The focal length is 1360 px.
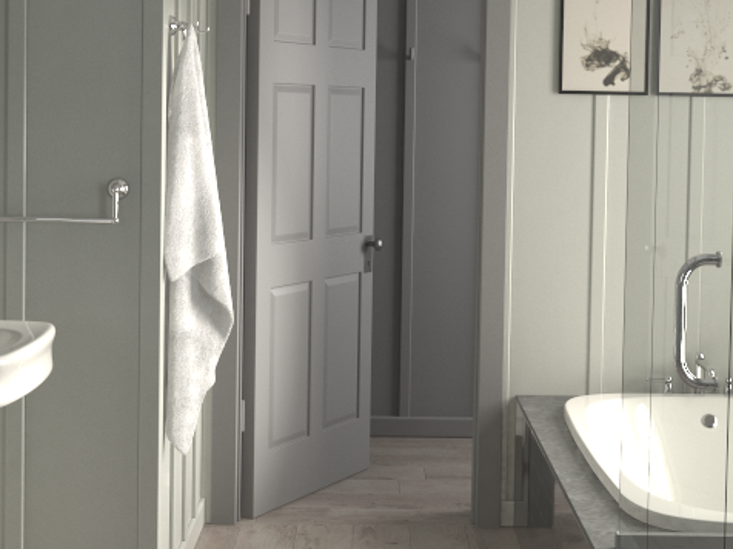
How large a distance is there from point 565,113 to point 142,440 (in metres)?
1.88

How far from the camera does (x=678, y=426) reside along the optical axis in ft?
8.24

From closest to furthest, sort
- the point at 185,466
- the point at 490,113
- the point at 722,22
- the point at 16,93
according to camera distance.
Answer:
the point at 722,22, the point at 16,93, the point at 185,466, the point at 490,113

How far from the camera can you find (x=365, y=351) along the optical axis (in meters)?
5.47

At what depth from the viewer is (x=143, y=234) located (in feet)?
12.1

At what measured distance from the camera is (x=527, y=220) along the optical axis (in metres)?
4.70

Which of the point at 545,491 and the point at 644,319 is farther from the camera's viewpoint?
the point at 545,491

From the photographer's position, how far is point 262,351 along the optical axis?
15.9 feet

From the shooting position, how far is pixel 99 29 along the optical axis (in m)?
3.62

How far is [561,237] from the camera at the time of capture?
15.4ft

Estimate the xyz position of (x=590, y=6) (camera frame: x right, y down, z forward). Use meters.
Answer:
(0.77, -0.92, 4.60)

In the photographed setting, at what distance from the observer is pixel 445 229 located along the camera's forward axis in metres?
6.02

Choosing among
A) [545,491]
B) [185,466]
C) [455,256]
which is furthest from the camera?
[455,256]

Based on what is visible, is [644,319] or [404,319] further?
[404,319]

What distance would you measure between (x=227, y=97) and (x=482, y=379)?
131cm

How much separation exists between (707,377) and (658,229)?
1.54 ft

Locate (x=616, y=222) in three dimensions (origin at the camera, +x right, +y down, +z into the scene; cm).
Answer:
(87, -18, 470)

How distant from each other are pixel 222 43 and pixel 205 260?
3.48 feet

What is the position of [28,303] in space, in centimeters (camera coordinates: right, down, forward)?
(-91, 8, 371)

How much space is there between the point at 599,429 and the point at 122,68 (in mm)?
1888

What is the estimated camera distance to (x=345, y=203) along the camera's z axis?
5.25 metres

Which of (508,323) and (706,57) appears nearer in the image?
(706,57)

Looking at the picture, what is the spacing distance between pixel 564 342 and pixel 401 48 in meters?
1.78
